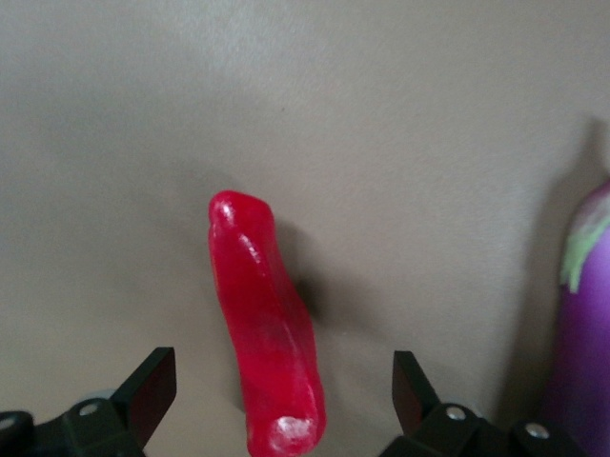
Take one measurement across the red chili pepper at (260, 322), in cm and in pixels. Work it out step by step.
Real span ≈ 3.6 cm
Endpoints: (229, 329), (307, 314)
Span in pixels = √((307 − 229)² + (329 − 314)²) = 79 px
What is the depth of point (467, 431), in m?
0.097
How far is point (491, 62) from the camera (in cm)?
16.3
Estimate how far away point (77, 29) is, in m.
0.186
